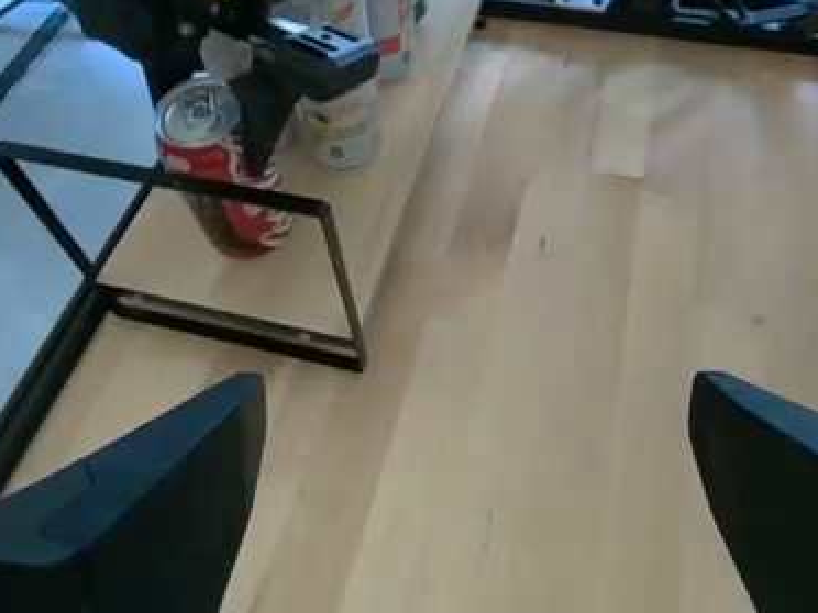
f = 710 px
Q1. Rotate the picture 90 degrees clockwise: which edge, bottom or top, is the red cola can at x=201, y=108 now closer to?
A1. top

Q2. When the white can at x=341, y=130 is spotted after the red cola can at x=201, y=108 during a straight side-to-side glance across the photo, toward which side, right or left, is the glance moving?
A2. right

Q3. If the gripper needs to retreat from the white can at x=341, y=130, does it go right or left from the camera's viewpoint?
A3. right

